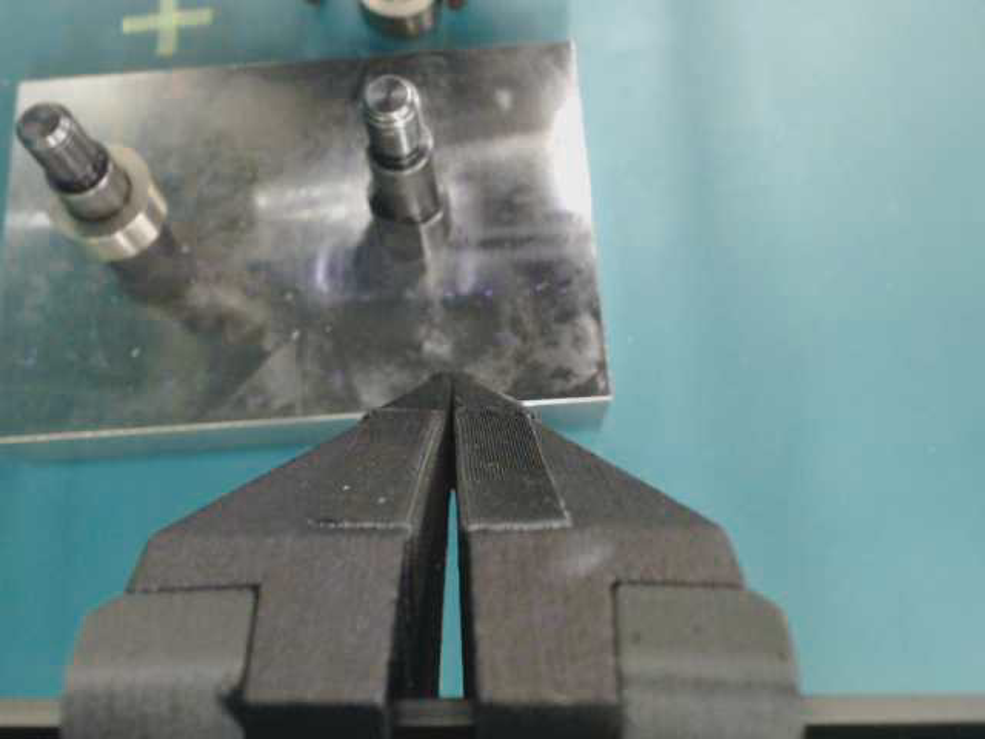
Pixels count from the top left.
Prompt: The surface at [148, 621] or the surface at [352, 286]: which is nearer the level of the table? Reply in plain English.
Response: Of the surface at [148, 621] and the surface at [352, 286], the surface at [352, 286] is lower.

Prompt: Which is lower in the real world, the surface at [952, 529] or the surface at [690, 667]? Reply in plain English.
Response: The one that's lower is the surface at [952, 529].

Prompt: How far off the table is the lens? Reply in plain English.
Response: The camera is 9.5 in above the table.

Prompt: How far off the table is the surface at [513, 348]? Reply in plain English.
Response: The surface at [513, 348] is 0.9 in above the table.

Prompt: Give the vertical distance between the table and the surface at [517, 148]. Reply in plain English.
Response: The surface at [517, 148] is 0.8 in above the table.

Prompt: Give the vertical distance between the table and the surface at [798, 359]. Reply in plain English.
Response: Relative to the table, the height of the surface at [798, 359] is 0.0 in.

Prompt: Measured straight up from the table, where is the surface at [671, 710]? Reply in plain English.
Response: The surface at [671, 710] is 7.0 in above the table.

